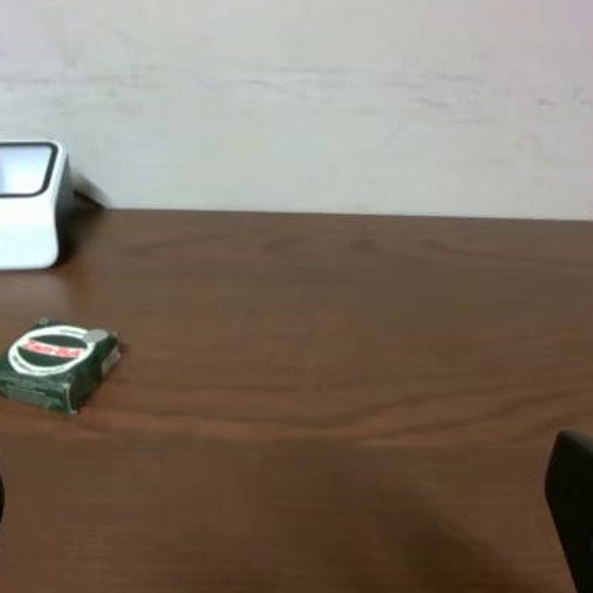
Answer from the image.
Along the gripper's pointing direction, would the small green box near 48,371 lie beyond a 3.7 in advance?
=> Yes
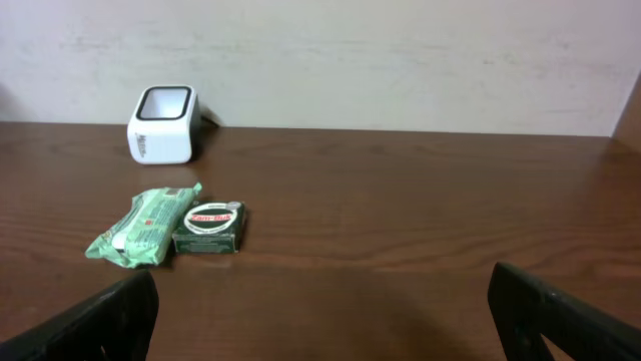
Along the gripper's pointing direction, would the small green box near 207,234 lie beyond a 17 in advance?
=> No
